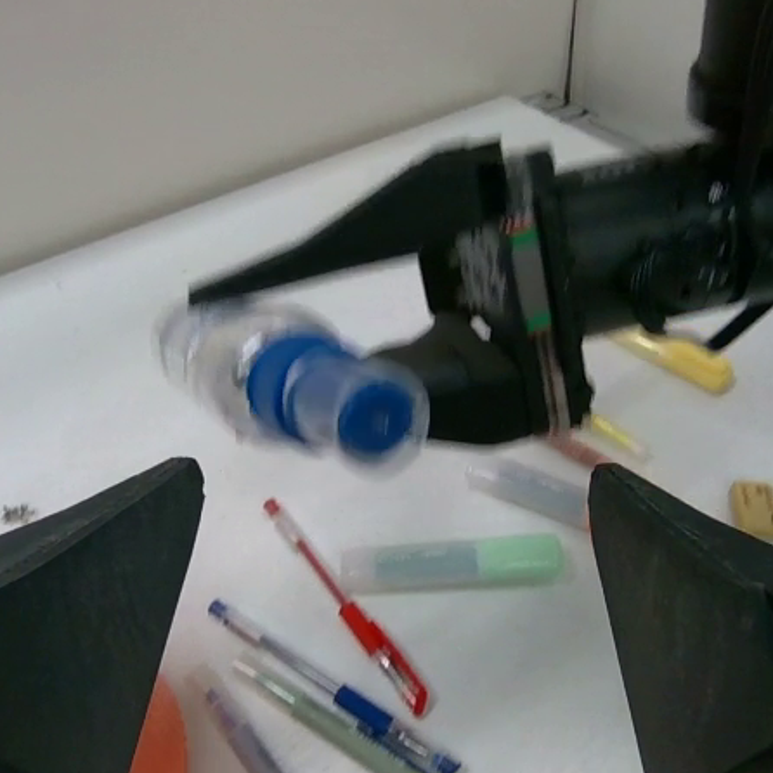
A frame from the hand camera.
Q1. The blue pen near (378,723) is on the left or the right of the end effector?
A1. It's left for the blue pen near (378,723).

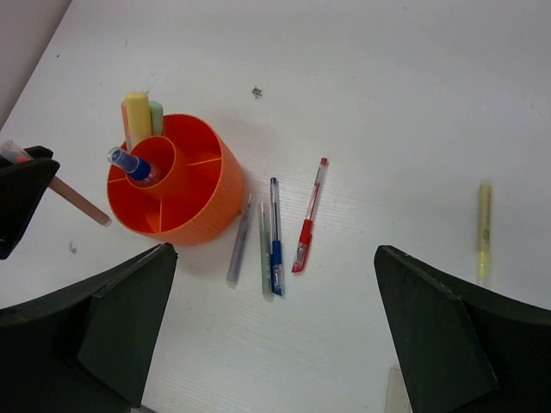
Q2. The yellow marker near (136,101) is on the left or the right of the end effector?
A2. It's left for the yellow marker near (136,101).

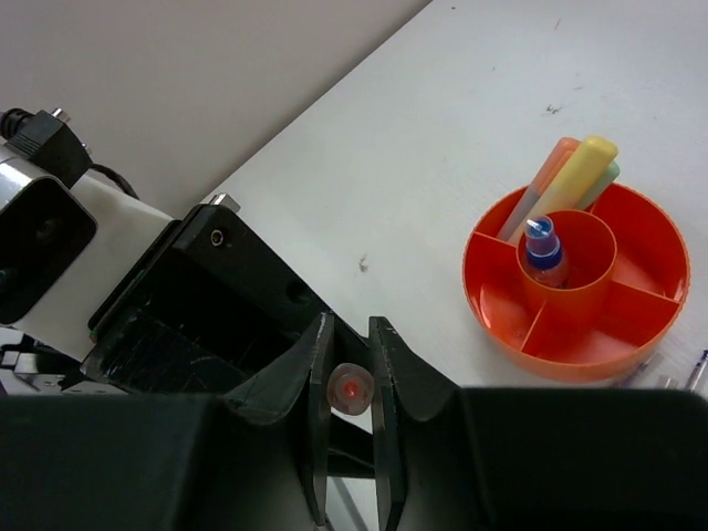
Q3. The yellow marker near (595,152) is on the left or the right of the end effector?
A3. It's right for the yellow marker near (595,152).

